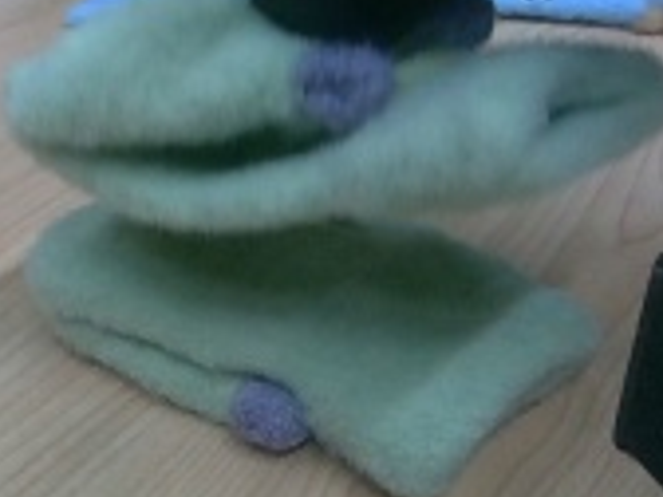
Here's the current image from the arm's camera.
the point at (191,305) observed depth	0.179 meters
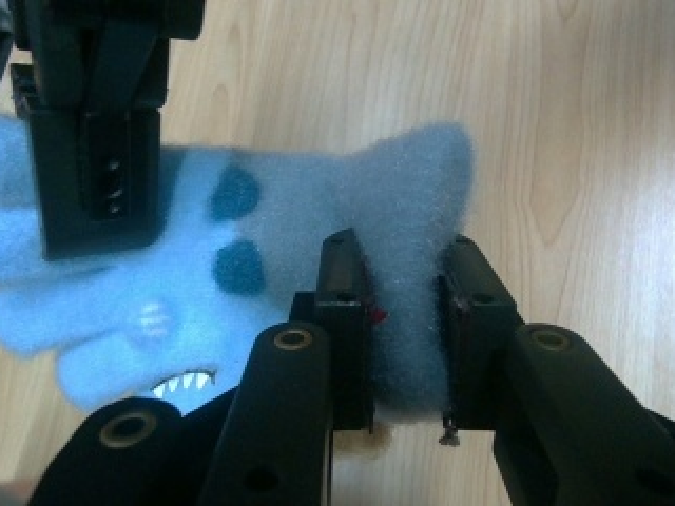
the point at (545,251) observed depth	0.223 meters
